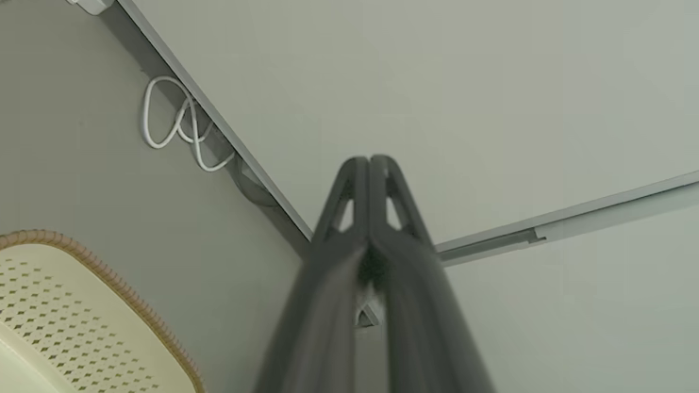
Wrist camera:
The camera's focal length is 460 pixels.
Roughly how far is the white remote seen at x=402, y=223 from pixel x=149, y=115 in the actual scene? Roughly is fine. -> not in frame
Find the depth of pixel x=649, y=275. Roughly is fine. -> about 92cm
Give a pixel on the basket, and its distance along the optical axis in centimetres. -> x=60, y=349, 50cm
What distance is pixel x=324, y=139 from the camera at? Roughly is fine. -> about 81cm
